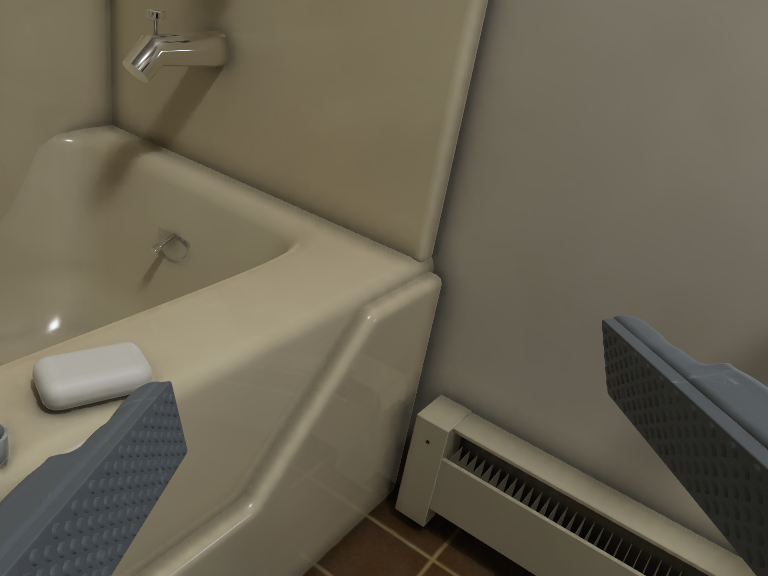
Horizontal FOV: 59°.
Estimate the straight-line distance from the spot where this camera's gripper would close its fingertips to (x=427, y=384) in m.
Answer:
0.76

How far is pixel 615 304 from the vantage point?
2.514ft

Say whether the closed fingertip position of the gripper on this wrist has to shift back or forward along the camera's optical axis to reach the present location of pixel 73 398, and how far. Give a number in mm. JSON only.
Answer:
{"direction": "forward", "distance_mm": 300}

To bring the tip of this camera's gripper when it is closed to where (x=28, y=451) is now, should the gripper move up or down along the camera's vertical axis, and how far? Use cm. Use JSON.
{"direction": "down", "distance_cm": 8.4}

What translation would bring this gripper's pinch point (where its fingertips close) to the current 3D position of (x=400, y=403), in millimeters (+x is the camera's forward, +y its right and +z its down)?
(717, 21, 126)

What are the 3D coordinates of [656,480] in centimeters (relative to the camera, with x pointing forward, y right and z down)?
(80.1, 32.0, 22.6)

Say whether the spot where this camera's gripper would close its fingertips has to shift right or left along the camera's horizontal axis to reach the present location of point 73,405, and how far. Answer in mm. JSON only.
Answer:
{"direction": "left", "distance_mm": 234}

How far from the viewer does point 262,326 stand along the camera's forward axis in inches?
26.13

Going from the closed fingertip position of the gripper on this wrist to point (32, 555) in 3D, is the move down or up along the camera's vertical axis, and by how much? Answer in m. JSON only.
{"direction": "down", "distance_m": 0.019}

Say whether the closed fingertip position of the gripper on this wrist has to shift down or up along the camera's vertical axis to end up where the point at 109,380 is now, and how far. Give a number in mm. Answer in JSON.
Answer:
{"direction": "down", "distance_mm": 41}

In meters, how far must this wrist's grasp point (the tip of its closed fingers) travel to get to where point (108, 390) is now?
0.38

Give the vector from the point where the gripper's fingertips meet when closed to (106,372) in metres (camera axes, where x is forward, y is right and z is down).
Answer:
(0.316, -0.214, 0.035)

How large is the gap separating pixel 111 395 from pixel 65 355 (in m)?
0.05

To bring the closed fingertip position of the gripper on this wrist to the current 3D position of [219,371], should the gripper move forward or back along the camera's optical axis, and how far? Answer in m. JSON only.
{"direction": "forward", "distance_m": 0.399}

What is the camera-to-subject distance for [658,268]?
2.386 ft

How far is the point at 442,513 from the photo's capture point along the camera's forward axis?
92.9 centimetres

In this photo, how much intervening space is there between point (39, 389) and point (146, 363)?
7.8 cm

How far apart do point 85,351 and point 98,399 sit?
4.4 centimetres

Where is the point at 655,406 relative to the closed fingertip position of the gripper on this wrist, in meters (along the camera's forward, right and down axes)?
(-0.044, 0.063, -0.002)

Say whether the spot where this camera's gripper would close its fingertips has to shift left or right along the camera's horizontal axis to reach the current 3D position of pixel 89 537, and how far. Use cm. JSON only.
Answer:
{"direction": "left", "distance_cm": 6.4}
